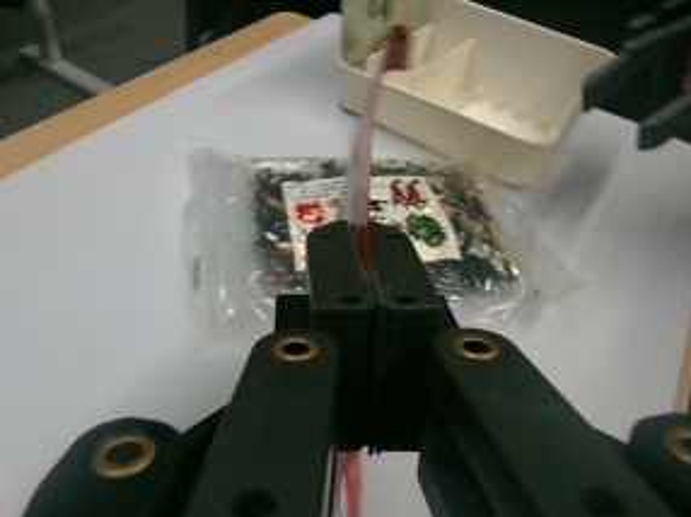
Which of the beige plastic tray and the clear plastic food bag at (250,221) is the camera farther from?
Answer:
the beige plastic tray
